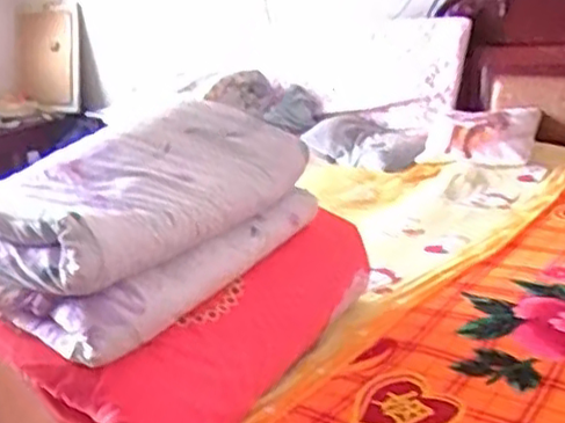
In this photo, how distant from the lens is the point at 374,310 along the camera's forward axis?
5.002 ft

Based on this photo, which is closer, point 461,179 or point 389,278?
point 389,278

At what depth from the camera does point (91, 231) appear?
3.123 ft

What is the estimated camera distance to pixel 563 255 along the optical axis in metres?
1.72

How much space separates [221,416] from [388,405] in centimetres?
28.0

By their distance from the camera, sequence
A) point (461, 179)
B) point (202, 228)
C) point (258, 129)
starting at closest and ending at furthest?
point (202, 228), point (258, 129), point (461, 179)

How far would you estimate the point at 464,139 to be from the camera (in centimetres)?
256.6

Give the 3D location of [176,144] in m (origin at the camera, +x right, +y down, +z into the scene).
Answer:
(-0.183, -0.117, 1.289)

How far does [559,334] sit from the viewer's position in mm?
1381

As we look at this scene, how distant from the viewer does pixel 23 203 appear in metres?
1.02

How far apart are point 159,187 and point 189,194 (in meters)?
0.05

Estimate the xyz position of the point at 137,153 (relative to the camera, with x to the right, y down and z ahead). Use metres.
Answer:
(-0.244, -0.098, 1.250)

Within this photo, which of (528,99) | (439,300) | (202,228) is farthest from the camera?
(528,99)

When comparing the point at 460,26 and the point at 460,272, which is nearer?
the point at 460,272

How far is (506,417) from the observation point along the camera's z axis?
116.8 cm

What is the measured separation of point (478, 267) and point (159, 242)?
90.9 cm

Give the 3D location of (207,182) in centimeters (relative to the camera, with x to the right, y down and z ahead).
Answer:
(-11.8, -4.5, 116.3)

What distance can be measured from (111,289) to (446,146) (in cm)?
175.9

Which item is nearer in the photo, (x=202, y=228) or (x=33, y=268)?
(x=33, y=268)

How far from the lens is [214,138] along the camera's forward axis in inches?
52.07

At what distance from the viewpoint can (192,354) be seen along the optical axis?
1.07 m

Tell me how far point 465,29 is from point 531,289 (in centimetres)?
140.5

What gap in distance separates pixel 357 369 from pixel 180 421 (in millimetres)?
394
